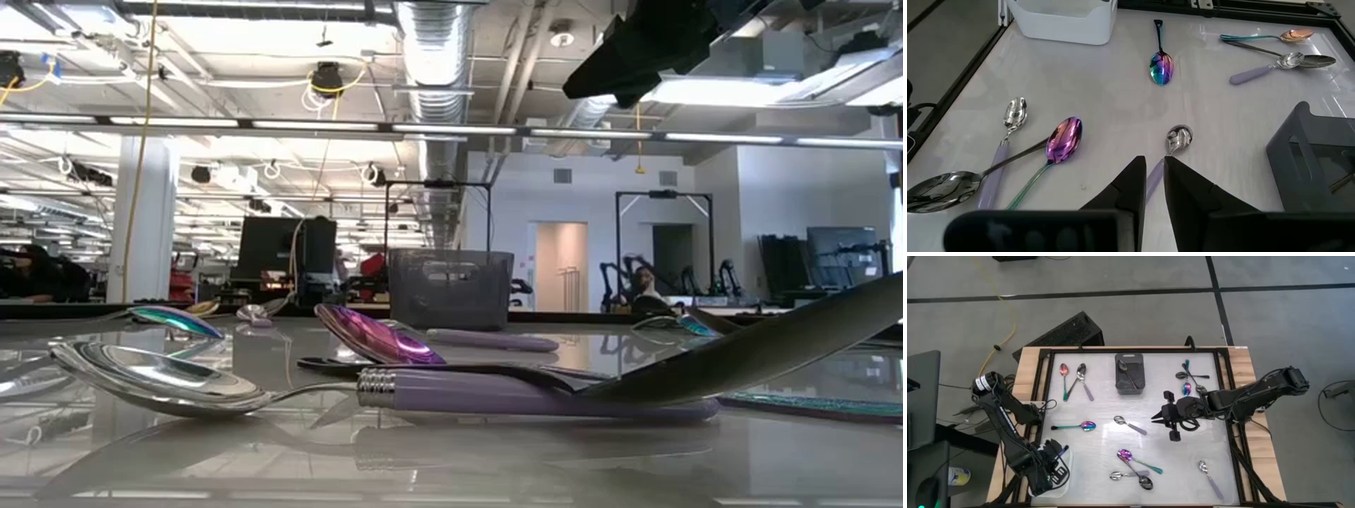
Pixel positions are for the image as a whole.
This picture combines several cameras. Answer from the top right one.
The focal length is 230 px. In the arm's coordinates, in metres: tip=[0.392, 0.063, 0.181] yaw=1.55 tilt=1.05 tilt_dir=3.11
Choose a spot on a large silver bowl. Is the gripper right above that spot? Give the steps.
Large silver bowl: at (942, 189)
Going straight down, the gripper lands at: (1138, 248)
Error right in the picture ≈ -0.214 m
Error up in the picture ≈ 0.047 m
Picture right, in the arm's axes = (cos(yaw), sin(yaw)) = (cos(1.55), sin(1.55)) = (0.021, 1.000)
Picture up, in the arm's axes = (-sin(yaw), cos(yaw)) = (-1.000, 0.021)
Move = error right · picture right + error up · picture up = -0.214 · (0.021, 1.000) + 0.047 · (-1.000, 0.021) = (-0.051, -0.213) m
Goal = tip + move = (0.392, 0.063) + (-0.051, -0.213) = (0.341, -0.150) m
Length of the move = √((-0.051)² + (-0.213)²) = 0.219 m
Lined up (within 0.02 m)? 0.219 ≥ 0.02, so no
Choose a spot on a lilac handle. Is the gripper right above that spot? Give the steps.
Lilac handle: at (1155, 179)
Going straight down, the gripper lands at: (1138, 248)
Error right in the picture ≈ 0.022 m
Error up in the picture ≈ 0.080 m
Picture right, in the arm's axes = (cos(yaw), sin(yaw)) = (cos(1.55), sin(1.55)) = (0.021, 1.000)
Picture up, in the arm's axes = (-sin(yaw), cos(yaw)) = (-1.000, 0.021)
Move = error right · picture right + error up · picture up = 0.022 · (0.021, 1.000) + 0.080 · (-1.000, 0.021) = (-0.080, 0.024) m
Goal = tip + move = (0.392, 0.063) + (-0.080, 0.024) = (0.312, 0.087) m
Length of the move = √((-0.080)² + 0.024²) = 0.084 m
Lined up (within 0.02 m)? 0.084 ≥ 0.02, so no
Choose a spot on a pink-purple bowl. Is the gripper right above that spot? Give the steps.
Pink-purple bowl: at (1064, 137)
Going straight down, the gripper lands at: (1138, 248)
Error right in the picture ≈ -0.097 m
Error up in the picture ≈ 0.121 m
Picture right, in the arm's axes = (cos(yaw), sin(yaw)) = (cos(1.55), sin(1.55)) = (0.021, 1.000)
Picture up, in the arm's axes = (-sin(yaw), cos(yaw)) = (-1.000, 0.021)
Move = error right · picture right + error up · picture up = -0.097 · (0.021, 1.000) + 0.121 · (-1.000, 0.021) = (-0.123, -0.094) m
Goal = tip + move = (0.392, 0.063) + (-0.123, -0.094) = (0.269, -0.031) m
Length of the move = √((-0.123)² + (-0.094)²) = 0.155 m
Lined up (within 0.02 m)? 0.155 ≥ 0.02, so no
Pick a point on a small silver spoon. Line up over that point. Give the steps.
Small silver spoon: at (1012, 115)
Going straight down, the gripper lands at: (1138, 248)
Error right in the picture ≈ -0.179 m
Error up in the picture ≈ 0.163 m
Picture right, in the arm's axes = (cos(yaw), sin(yaw)) = (cos(1.55), sin(1.55)) = (0.021, 1.000)
Picture up, in the arm's axes = (-sin(yaw), cos(yaw)) = (-1.000, 0.021)
Move = error right · picture right + error up · picture up = -0.179 · (0.021, 1.000) + 0.163 · (-1.000, 0.021) = (-0.167, -0.176) m
Goal = tip + move = (0.392, 0.063) + (-0.167, -0.176) = (0.225, -0.113) m
Length of the move = √((-0.167)² + (-0.176)²) = 0.243 m
Lined up before the move (within 0.02 m)? 0.243 ≥ 0.02, so no
